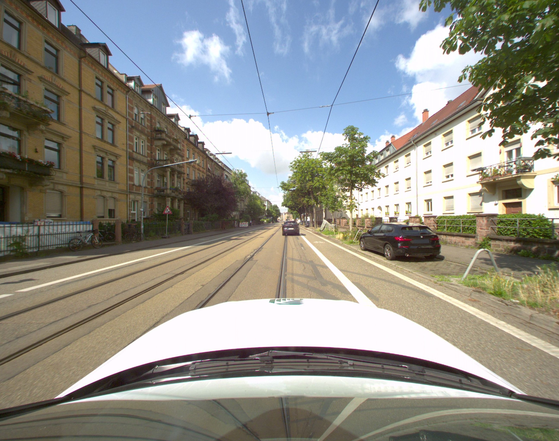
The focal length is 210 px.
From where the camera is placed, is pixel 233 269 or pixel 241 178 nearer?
pixel 233 269

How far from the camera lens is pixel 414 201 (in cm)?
2438

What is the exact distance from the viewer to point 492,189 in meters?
14.8

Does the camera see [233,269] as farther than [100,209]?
No

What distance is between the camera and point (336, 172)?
17446 mm

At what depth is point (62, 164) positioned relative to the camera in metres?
16.2

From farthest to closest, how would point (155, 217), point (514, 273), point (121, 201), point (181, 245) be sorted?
point (155, 217), point (121, 201), point (181, 245), point (514, 273)

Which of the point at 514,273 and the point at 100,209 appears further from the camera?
the point at 100,209

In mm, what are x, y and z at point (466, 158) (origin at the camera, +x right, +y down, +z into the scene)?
(15150, -4969, 17284)

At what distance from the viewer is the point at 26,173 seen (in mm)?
13720

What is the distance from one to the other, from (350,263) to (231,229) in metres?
32.2

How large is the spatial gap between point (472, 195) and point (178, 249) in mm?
22098

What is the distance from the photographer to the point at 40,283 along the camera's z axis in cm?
542

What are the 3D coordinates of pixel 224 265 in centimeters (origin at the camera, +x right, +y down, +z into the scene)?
(-203, 158, 724)

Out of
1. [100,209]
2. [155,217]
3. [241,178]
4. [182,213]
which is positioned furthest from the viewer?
[241,178]

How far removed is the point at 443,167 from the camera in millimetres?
19795

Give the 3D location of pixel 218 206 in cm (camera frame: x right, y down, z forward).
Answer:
(-972, -193, 3129)

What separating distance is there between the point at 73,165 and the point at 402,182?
111ft

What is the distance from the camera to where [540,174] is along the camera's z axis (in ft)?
40.1

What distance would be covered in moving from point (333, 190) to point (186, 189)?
83.4ft

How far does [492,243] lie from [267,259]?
9.60 meters

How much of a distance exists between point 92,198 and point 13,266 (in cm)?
1368

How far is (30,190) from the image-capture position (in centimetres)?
1394
